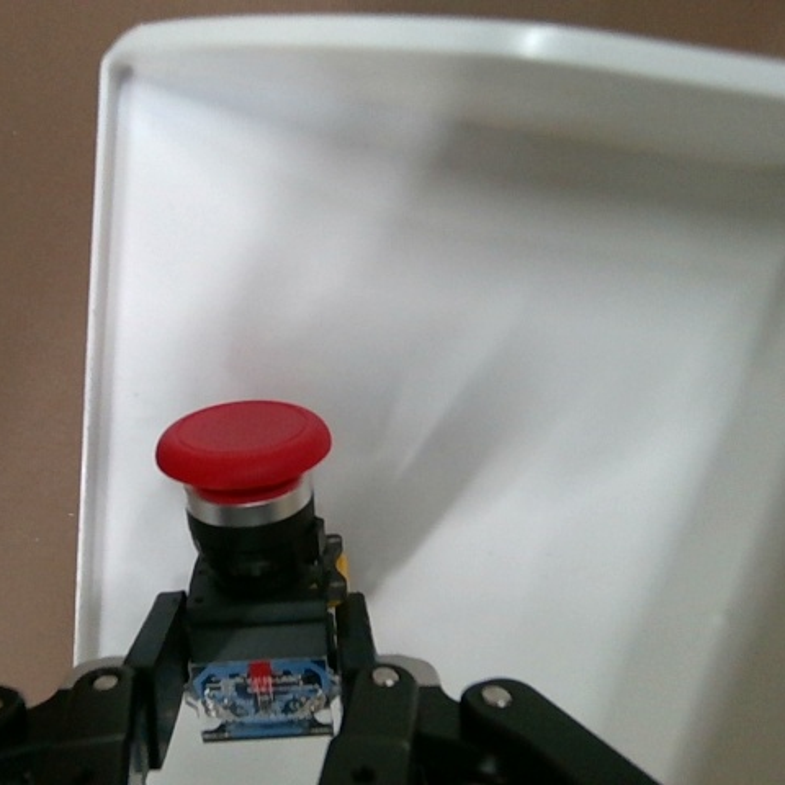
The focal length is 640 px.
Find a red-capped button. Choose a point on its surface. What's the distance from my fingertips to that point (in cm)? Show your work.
Where the fingertips would meet: at (259, 625), depth ~ 16.4 cm
Red-capped button: at (241, 450), depth ~ 13.3 cm
Forward = object depth - fingertip depth = 13.3 - 16.4 = -3.1 cm
Right of the fingertips ~ -0.2 cm
Down from the fingertips ~ -4.8 cm
Distance = sqrt(forward**2 + right**2 + down**2) = sqrt((-3.1)**2 + (-0.2)**2 + (-4.8)**2) = 5.7 cm
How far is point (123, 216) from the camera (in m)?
0.148
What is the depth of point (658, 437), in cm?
18.7
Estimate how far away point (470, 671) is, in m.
0.206
